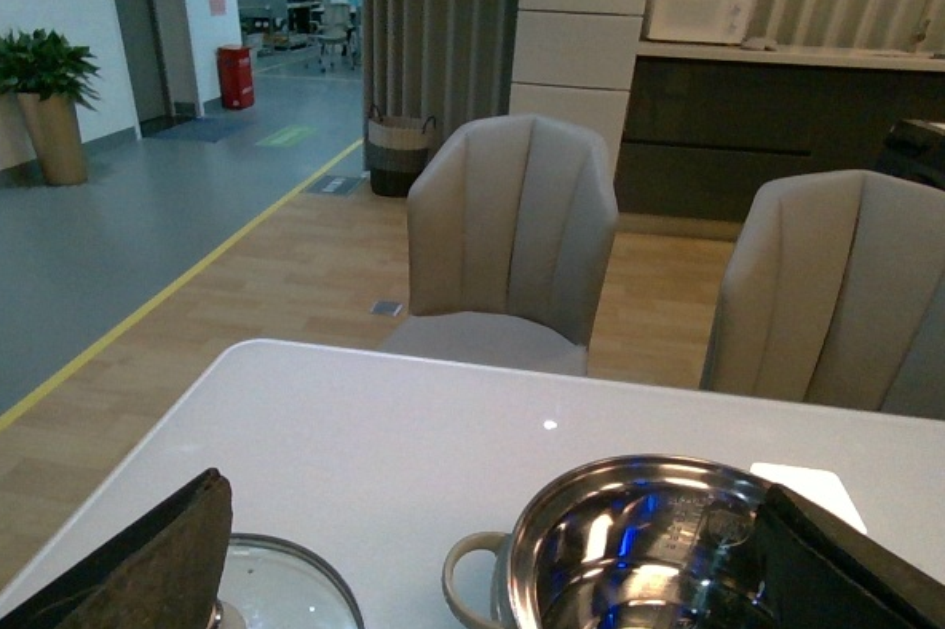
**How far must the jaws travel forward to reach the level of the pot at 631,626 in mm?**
210

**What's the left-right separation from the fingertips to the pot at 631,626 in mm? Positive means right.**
128

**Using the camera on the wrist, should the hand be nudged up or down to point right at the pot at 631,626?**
down

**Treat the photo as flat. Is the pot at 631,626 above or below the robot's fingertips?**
below

